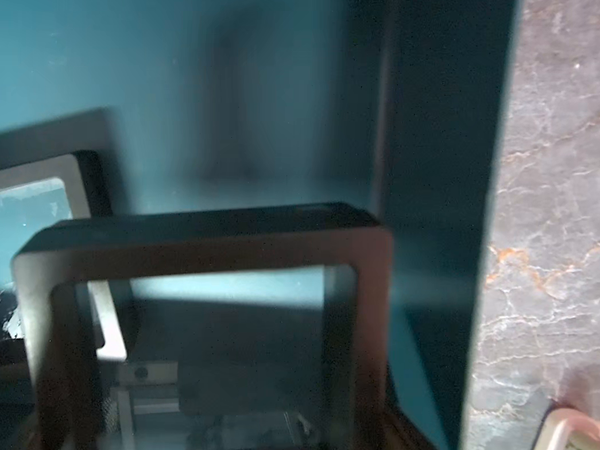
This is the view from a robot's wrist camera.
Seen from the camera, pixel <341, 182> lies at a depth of 5.8 inches.
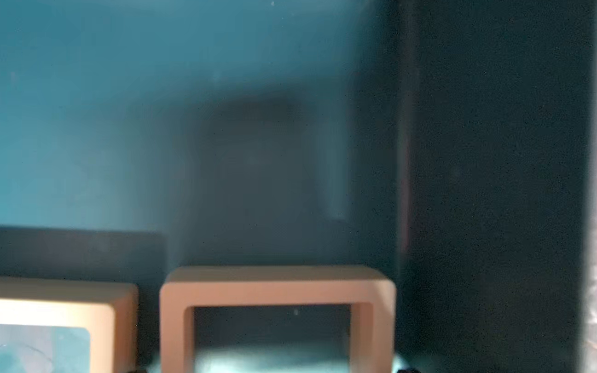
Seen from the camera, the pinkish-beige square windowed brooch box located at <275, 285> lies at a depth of 3.5 inches.
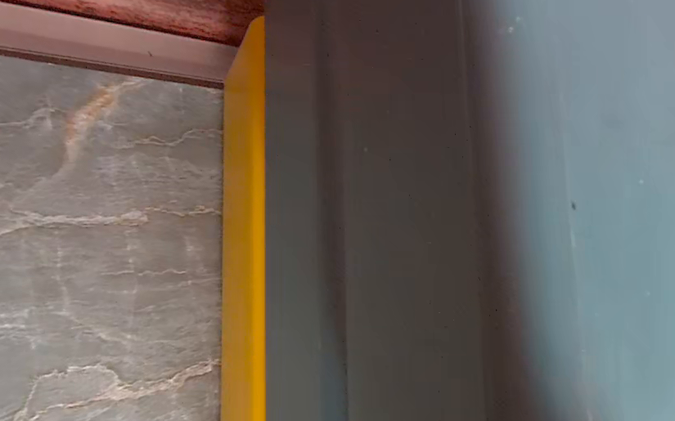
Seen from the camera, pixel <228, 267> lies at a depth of 11.0 inches.
